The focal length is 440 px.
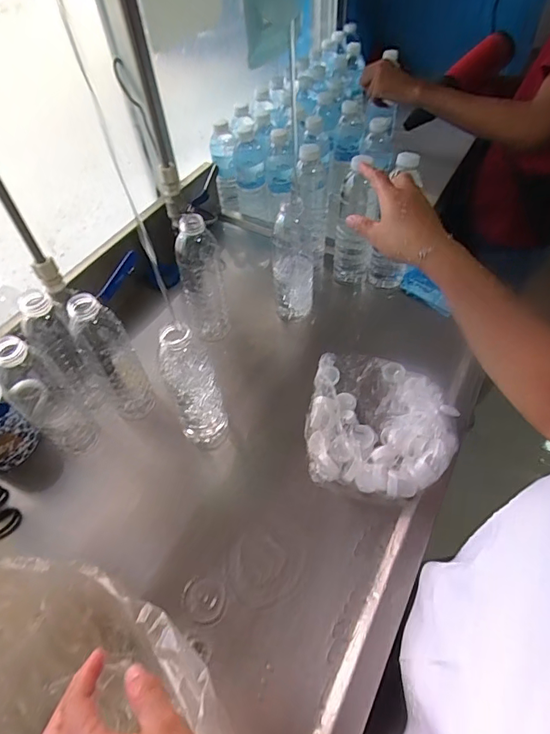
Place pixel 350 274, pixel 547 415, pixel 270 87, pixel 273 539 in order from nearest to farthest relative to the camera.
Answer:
pixel 547 415
pixel 273 539
pixel 350 274
pixel 270 87

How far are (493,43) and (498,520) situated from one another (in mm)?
1059

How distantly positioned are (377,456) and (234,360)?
1.080 feet

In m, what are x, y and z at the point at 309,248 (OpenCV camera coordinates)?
(0.059, -0.205, 0.757)

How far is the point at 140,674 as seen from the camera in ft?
0.96

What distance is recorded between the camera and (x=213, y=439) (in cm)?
60.4

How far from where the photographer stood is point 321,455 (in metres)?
0.56

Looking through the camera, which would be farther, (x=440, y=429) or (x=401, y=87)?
(x=401, y=87)

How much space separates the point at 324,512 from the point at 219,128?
0.74m

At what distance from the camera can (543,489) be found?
0.31 m

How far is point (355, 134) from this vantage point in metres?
0.88

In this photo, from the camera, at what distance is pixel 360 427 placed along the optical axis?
57.7 cm

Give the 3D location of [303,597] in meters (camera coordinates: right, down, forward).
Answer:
(0.031, 0.253, 0.480)

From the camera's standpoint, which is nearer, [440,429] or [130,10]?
[440,429]

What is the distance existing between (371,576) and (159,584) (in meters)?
0.24

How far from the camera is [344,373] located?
2.162 ft

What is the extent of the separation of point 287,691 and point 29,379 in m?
0.47

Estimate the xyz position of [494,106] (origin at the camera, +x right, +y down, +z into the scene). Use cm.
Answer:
(39.1, -46.2, 77.5)

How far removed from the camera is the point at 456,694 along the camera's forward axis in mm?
276

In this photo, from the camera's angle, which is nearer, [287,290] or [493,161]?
[287,290]

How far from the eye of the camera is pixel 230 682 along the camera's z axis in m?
0.44

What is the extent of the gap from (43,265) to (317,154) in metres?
0.41

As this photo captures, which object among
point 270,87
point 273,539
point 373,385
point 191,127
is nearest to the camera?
point 273,539
